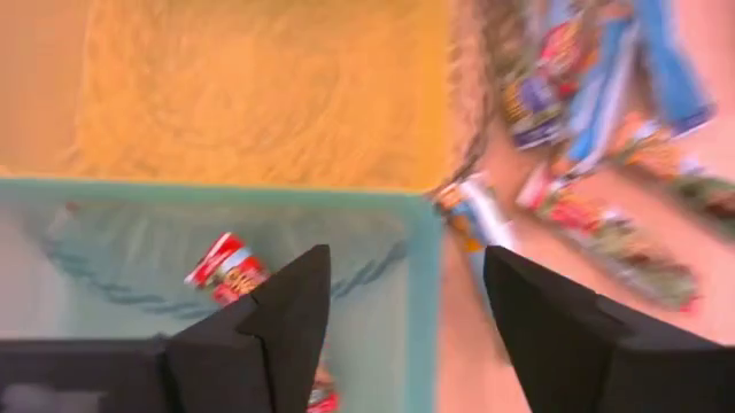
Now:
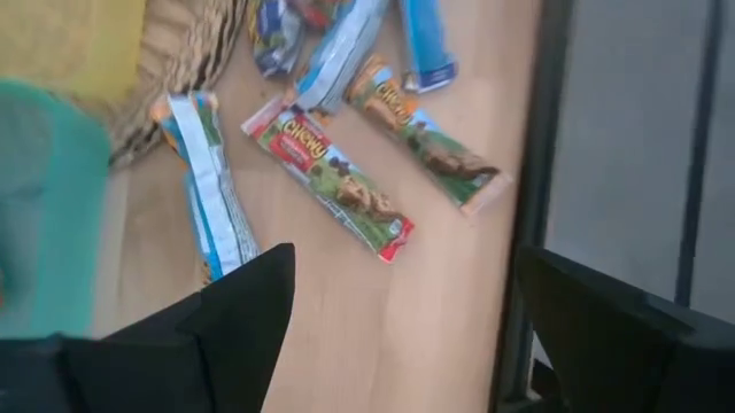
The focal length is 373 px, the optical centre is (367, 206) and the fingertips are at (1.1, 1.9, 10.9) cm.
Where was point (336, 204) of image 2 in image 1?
[619, 263]
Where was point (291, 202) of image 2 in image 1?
[568, 267]
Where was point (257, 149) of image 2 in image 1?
[533, 220]
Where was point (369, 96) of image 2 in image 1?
[630, 153]
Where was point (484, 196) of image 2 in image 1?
out of view
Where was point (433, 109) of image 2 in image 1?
[699, 153]
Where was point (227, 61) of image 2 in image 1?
[487, 140]
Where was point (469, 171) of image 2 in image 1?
out of view
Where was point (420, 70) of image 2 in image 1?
[676, 119]
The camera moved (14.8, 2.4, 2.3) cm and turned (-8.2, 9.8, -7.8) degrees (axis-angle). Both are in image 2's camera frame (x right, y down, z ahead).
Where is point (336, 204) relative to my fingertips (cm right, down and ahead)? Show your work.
Match in image 1: (619, 263)
Lens distortion: small
Corrected for the turn = (619, 263) rotated by (8.2, -9.8, 7.8) degrees = (527, 233)
Parallax in x = 527 - 336 = 191 px
Pixels from centre = 527 - 367 = 160 px
Depth = (focal length * move right - pixels from centre * move ahead) / parallax = (373 * 14.8 - 160 * 2.3) / 191 = (5520.4 - 368) / 191 = 5152.4 / 191 = 27.0 cm
Right of the camera = (x - centre x) * depth / focal length = (336 - 367) * 27.0 / 373 = -2.2 cm
Down from the camera = (y - centre y) * depth / focal length = (204 - 206) * 27.0 / 373 = -0.1 cm
From the fingertips = (right, down, depth) - fingertips = (-2.2, -0.1, 27.0) - (1.1, 1.9, 10.9) = (-3.3, -2.0, 16.1) cm
Between the fingers? no
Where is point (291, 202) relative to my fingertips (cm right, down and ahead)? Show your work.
Match in image 1: (568, 267)
Lens distortion: small
Corrected for the turn = (568, 267) rotated by (8.2, -9.8, 7.8) degrees = (484, 231)
Parallax in x = 484 - 291 = 193 px
Pixels from centre = 484 - 367 = 117 px
Depth = (focal length * move right - pixels from centre * move ahead) / parallax = (373 * 14.8 - 117 * 2.3) / 193 = (5520.4 - 269.1) / 193 = 5251.3 / 193 = 27.2 cm
Right of the camera = (x - centre x) * depth / focal length = (291 - 367) * 27.2 / 373 = -5.5 cm
Down from the camera = (y - centre y) * depth / focal length = (202 - 206) * 27.2 / 373 = -0.3 cm
From the fingertips = (right, down, depth) - fingertips = (-5.5, -0.3, 27.2) - (1.1, 1.9, 10.9) = (-6.6, -2.2, 16.3) cm
Between the fingers? no
